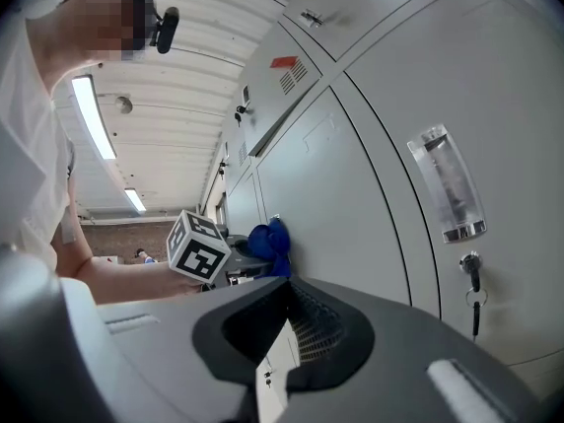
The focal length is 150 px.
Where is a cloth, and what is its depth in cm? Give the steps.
Location: (269, 240)
Edge pixels: (245, 248), (290, 246)
Apparent span = √((290 - 245)² + (248 - 246)²) = 45 px
Actual span ≈ 8.5 cm
Depth = focal length × actual span / apparent span = 150 × 8.5 / 45 = 28.3 cm
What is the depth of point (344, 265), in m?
0.19
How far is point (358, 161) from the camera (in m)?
0.17
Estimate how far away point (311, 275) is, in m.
0.24
